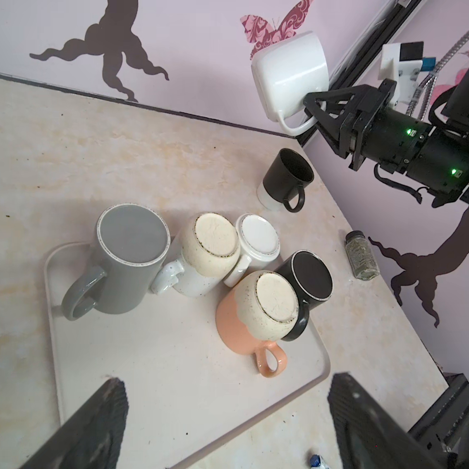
gripper stays still: does the peach handle need to go right to line up with it?
1. Yes 2. No
2
Would advancing the gripper 41 centimeters along its pointing direction carry the fingertips beyond the point level with the white mug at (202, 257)?
1. No 2. Yes
2
State whether the white mug appears to the left or right of the gripper in the photo.
1. right 2. left
2
Considering only the image's vertical axis, to reach the peach handle, which way does the white mug need to move?
1. up 2. down
2
Horizontally in the image, which side of the gripper is the tray at (199, 393) on?
1. right 2. left
2
To put the tray at (199, 393) at the white mug, which way in the frame must it move? Select up or down.
1. up 2. down
1
